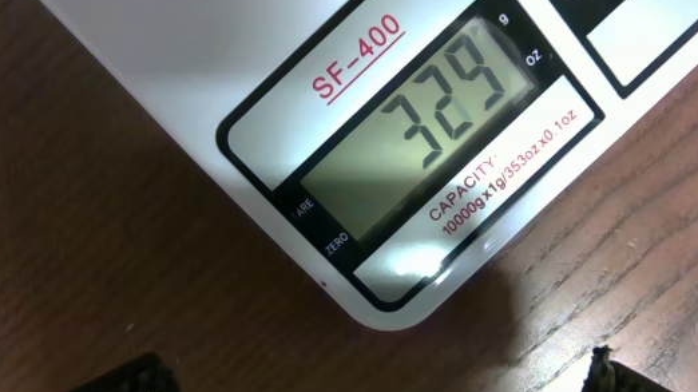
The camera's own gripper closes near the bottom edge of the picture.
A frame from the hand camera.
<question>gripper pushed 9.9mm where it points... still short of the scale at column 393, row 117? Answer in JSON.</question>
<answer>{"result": true}</answer>
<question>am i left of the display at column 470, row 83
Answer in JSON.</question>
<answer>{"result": true}</answer>
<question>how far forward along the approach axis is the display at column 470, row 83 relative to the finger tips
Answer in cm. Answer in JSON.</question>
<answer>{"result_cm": 2.9}</answer>
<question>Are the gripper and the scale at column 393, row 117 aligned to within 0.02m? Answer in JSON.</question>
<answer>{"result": false}</answer>
